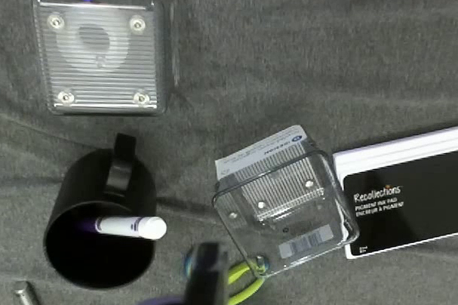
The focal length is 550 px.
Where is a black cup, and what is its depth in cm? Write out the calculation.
Location: (96, 186)
Opposite edges: (84, 288), (135, 138)
Apparent size = sqrt((135 - 84)^2 + (288 - 138)^2) = 158 px
Actual size ≈ 13.2 cm
Depth = focal length * actual size / apparent size = 550 * 13.2 / 158 = 45.9 cm
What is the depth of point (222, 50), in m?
0.462
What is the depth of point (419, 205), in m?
0.555
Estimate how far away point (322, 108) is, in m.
0.503
